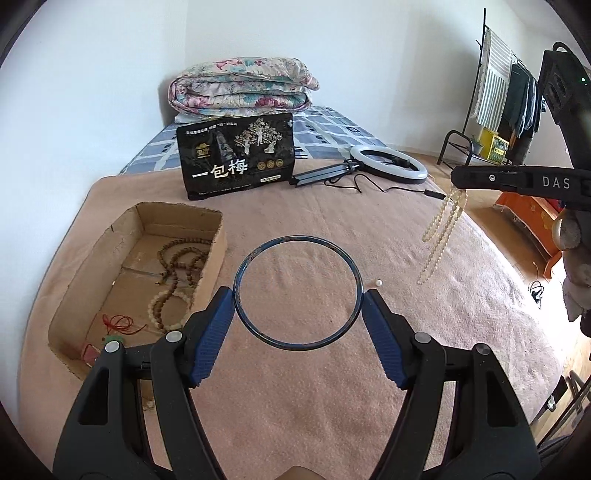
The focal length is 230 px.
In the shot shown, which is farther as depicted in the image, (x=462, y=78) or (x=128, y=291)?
(x=462, y=78)

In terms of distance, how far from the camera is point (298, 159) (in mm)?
589

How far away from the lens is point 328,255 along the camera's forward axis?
342 millimetres

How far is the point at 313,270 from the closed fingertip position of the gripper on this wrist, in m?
0.188

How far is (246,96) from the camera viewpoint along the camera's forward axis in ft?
3.143

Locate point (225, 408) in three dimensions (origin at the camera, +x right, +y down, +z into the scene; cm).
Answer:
(-6.9, 17.3, 16.6)

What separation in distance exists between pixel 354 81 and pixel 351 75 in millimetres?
55

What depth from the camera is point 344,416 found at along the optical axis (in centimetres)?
16.9

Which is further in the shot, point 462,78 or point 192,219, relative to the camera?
point 462,78

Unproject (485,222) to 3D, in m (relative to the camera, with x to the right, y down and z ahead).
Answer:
(1.244, -0.068, 1.110)

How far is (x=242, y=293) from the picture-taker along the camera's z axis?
0.905 feet

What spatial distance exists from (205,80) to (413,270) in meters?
1.108

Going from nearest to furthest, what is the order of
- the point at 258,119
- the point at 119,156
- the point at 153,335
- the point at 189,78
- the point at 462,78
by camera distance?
1. the point at 153,335
2. the point at 258,119
3. the point at 119,156
4. the point at 189,78
5. the point at 462,78

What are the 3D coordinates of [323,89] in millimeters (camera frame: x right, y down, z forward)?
(198, -1035, 1406)

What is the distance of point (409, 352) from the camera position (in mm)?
66

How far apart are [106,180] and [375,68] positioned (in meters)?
1.811

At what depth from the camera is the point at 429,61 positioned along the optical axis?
4.199 ft

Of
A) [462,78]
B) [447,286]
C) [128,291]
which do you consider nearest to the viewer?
[128,291]

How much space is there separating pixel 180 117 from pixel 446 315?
4.070 ft

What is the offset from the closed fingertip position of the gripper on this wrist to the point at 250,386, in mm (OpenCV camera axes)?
(-46, 121, 59)

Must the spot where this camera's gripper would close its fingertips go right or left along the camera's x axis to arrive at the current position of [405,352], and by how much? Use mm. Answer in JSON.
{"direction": "right", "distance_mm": 39}

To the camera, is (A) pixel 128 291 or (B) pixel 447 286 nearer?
(A) pixel 128 291

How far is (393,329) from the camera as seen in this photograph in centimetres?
7.9

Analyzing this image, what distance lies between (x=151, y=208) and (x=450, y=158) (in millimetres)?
2520

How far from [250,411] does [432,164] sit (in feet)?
7.113

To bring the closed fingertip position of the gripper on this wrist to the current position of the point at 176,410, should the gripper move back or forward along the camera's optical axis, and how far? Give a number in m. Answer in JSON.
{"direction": "back", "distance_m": 0.090}

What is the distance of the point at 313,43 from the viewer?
3.783 ft
